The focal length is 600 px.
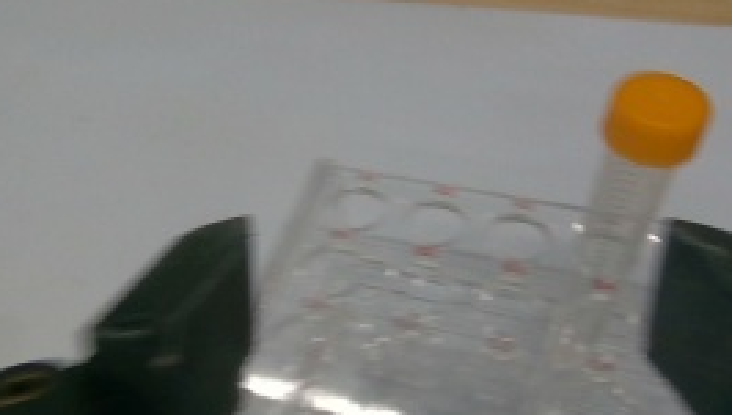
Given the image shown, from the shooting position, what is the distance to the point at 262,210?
0.276 m

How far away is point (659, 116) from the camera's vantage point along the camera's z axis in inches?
4.78

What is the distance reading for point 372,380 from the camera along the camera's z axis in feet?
0.484

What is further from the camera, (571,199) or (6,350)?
(571,199)

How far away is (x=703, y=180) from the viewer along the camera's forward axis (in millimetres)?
270

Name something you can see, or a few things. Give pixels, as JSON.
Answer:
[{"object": "clear plastic rack", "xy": [458, 350]}]

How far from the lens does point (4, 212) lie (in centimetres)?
28.6

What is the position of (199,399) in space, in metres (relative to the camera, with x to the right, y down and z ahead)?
(-0.020, 0.024, 0.074)

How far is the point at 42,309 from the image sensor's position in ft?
0.813

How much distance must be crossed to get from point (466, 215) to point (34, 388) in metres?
0.129

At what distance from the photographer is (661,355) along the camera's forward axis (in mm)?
92

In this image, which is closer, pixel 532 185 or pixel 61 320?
pixel 61 320

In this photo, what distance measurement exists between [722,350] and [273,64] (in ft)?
1.025

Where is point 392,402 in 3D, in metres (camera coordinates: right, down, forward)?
(0.007, 0.048, 0.145)

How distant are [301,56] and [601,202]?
25.2 cm

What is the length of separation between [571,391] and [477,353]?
0.078 feet

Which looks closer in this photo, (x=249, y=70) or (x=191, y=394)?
(x=191, y=394)

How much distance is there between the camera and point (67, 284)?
0.838 feet
